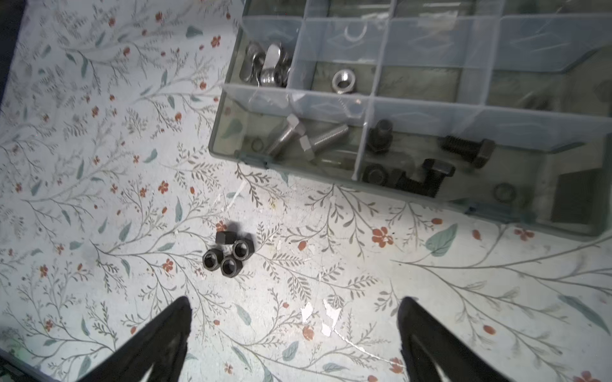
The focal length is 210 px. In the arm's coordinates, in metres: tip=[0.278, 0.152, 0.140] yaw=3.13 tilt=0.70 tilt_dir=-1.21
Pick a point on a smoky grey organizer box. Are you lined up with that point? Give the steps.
Smoky grey organizer box: pixel (502, 85)
Going straight down, the gripper lands at: (330, 262)
Offset right in the image ≈ 0.159 m
Offset up in the image ≈ 0.149 m
Image right, in the arm's axes = (cos(yaw), sin(yaw)) = (cos(3.13), sin(3.13)) = (-1.000, 0.012)
Image up, in the arm's axes = (-sin(yaw), cos(yaw)) = (-0.012, -1.000)
Move = offset right · image right + offset up · image up = 0.159 · (-1.000, 0.012) + 0.149 · (-0.012, -1.000) = (-0.161, -0.147) m
Goal = tip + move = (0.278, 0.152) + (-0.161, -0.147) = (0.117, 0.005) m
Distance to move = √((-0.161)² + (-0.147)²) = 0.218 m
Lined up (within 0.02 m)? 0.218 ≥ 0.02, so no
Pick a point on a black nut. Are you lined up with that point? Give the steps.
Black nut: pixel (243, 250)
Going straight down, the gripper lands at: (330, 262)
Offset right in the image ≈ -0.098 m
Offset up in the image ≈ 0.009 m
Image right, in the arm's axes = (cos(yaw), sin(yaw)) = (cos(3.13), sin(3.13)) = (-1.000, 0.012)
Image up, in the arm's axes = (-sin(yaw), cos(yaw)) = (-0.012, -1.000)
Move = offset right · image right + offset up · image up = -0.098 · (-1.000, 0.012) + 0.009 · (-0.012, -1.000) = (0.098, -0.010) m
Goal = tip + move = (0.278, 0.152) + (0.098, -0.010) = (0.376, 0.142) m
Distance to move = √(0.098² + (-0.010)²) = 0.099 m
Lined up (within 0.02 m)? 0.099 ≥ 0.02, so no
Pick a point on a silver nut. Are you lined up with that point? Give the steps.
Silver nut: pixel (343, 81)
Going straight down, the gripper lands at: (330, 262)
Offset right in the image ≈ 0.021 m
Offset up in the image ≈ 0.178 m
Image right, in the arm's axes = (cos(yaw), sin(yaw)) = (cos(3.13), sin(3.13)) = (-1.000, 0.012)
Image up, in the arm's axes = (-sin(yaw), cos(yaw)) = (-0.012, -1.000)
Move = offset right · image right + offset up · image up = 0.021 · (-1.000, 0.012) + 0.178 · (-0.012, -1.000) = (-0.023, -0.178) m
Goal = tip + move = (0.278, 0.152) + (-0.023, -0.178) = (0.255, -0.026) m
Distance to move = √((-0.023)² + (-0.178)²) = 0.179 m
Lined up (within 0.02 m)? 0.179 ≥ 0.02, so no
